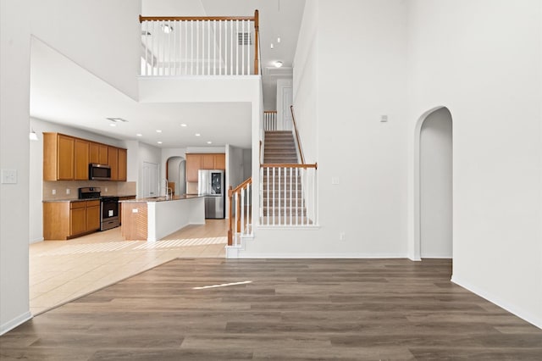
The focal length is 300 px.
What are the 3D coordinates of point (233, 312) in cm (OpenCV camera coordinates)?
(-34, 117, 265)

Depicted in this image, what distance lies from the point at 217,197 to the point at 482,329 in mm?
8708

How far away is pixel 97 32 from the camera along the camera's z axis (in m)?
3.85

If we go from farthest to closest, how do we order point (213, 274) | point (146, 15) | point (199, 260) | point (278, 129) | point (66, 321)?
point (278, 129) → point (146, 15) → point (199, 260) → point (213, 274) → point (66, 321)

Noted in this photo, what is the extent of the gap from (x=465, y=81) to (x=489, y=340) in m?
2.64

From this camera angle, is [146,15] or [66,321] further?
[146,15]

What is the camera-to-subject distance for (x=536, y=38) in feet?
8.05

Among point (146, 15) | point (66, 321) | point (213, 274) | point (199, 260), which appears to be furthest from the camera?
point (146, 15)

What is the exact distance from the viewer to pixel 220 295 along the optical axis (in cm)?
306

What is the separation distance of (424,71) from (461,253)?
98.7 inches

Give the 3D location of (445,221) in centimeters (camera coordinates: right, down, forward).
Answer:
(268, 63, 457)

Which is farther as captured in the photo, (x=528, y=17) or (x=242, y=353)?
(x=528, y=17)

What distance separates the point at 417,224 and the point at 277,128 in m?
6.46

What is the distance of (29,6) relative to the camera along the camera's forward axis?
104 inches

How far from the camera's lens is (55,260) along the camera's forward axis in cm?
459

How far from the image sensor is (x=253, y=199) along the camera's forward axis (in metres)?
4.65

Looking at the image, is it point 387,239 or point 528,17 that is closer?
point 528,17

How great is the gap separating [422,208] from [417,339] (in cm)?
277

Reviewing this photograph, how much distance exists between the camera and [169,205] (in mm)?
7086

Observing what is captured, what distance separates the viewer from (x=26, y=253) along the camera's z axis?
2533 mm

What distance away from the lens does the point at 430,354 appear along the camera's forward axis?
201 centimetres

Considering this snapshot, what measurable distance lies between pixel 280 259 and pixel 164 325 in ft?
7.70

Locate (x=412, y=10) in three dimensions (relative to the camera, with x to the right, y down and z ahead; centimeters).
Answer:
(217, -261, 457)
